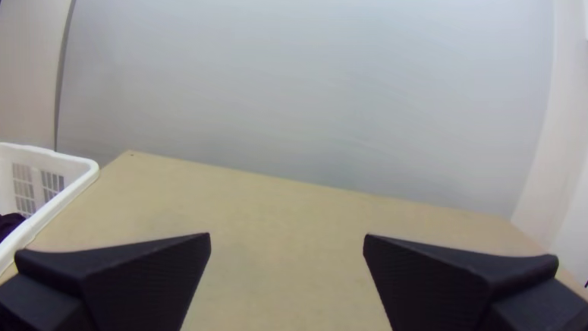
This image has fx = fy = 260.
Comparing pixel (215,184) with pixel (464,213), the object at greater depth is pixel (464,213).
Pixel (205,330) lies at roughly 16.4 centimetres from the camera.
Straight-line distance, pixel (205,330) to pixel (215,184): 25.7 centimetres.
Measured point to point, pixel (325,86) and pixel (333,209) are 35.1 centimetres apart.
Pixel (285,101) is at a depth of 64.7 centimetres.
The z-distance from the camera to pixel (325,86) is 64.6 centimetres.
